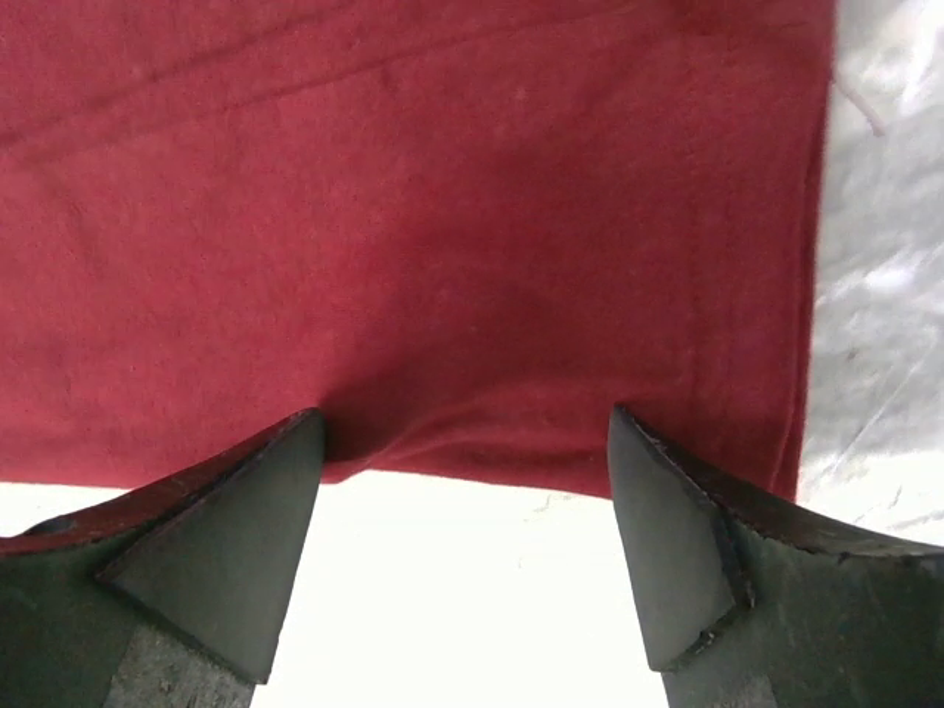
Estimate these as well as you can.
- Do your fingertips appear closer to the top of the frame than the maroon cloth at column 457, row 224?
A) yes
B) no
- B
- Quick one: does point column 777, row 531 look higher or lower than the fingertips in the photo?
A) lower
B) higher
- A
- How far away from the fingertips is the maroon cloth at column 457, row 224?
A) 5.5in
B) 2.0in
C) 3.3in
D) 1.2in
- B
